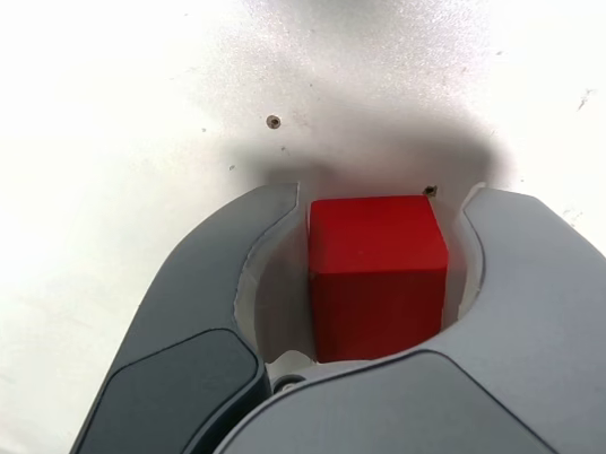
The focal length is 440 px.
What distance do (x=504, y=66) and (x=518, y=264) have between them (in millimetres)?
73

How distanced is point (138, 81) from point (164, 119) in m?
0.013

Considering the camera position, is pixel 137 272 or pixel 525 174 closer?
pixel 525 174

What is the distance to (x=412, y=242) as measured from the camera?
0.127 metres

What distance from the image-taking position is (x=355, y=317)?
0.123 m

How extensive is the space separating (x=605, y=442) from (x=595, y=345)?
0.016 meters

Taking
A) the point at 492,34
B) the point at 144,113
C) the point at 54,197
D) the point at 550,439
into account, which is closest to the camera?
the point at 550,439

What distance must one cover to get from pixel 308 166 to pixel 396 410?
0.335ft

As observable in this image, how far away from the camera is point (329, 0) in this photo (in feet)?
0.395

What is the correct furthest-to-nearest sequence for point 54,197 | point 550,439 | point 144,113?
point 54,197, point 144,113, point 550,439

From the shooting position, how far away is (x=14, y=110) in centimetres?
14.6

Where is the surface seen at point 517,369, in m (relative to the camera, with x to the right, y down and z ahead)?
(0.030, 0.020, 0.061)

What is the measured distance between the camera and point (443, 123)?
0.450 ft

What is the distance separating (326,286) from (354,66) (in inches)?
2.55

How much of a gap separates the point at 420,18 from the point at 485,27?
18 millimetres

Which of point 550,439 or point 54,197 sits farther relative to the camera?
point 54,197

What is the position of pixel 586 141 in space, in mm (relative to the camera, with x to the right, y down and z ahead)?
(89, -27, 137)

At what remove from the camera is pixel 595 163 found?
141mm

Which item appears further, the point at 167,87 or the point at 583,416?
the point at 167,87

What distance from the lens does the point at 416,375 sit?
0.062 metres

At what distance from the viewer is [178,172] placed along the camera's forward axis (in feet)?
0.506

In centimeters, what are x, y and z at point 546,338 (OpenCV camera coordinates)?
(3.7, 1.7, 6.5)

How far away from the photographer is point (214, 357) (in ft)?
0.244
